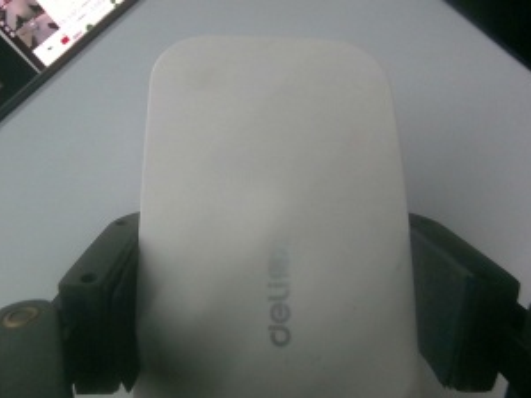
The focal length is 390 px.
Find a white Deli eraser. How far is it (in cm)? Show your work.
Location: (276, 326)
Opposite edges: (141, 231), (407, 231)
Size in the image = 407 - 141 = 266 px
Physical size: about 6.1 cm
Depth = focal length * physical size / size in the image = 390 * 6.1 / 266 = 8.9 cm
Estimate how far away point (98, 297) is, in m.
0.069
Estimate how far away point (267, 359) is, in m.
0.080
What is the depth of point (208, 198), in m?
0.088
